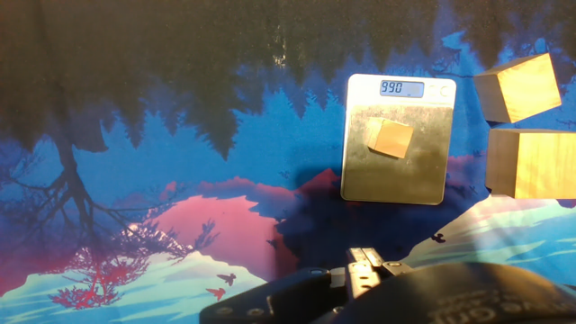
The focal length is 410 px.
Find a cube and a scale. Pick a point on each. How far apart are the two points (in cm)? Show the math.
Cube: pixel (517, 86), depth: about 36.3 cm
Scale: pixel (399, 106), depth: about 40.3 cm
Difference across the image: about 9.5 cm
Depth difference = 40.3 - 36.3 = 4.0 cm
Total distance = sqrt(difference across the image^2 + depth difference^2) = sqrt(9.5^2 + 4.0^2) = 10.3 cm
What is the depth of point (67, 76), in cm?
40.4
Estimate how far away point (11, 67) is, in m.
0.402
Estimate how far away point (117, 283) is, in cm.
43.7
